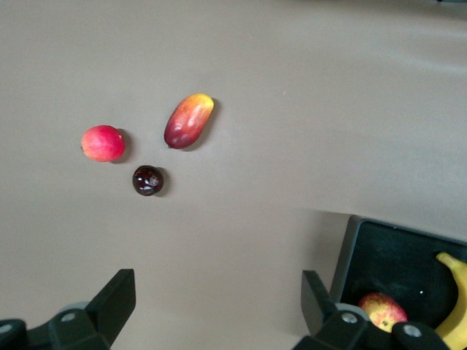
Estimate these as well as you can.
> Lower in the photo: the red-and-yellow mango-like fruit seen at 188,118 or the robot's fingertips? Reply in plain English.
The robot's fingertips are lower in the photo.
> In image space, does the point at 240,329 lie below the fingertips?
Yes.
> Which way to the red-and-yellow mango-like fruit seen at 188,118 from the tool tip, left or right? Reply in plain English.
Aligning the TCP with the red-and-yellow mango-like fruit seen at 188,118 requires a shift to the left.
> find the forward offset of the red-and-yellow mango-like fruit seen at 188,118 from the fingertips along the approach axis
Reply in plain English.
The forward distance from the fingertips along the gripper's pointing direction to the red-and-yellow mango-like fruit seen at 188,118 is 371 millimeters.
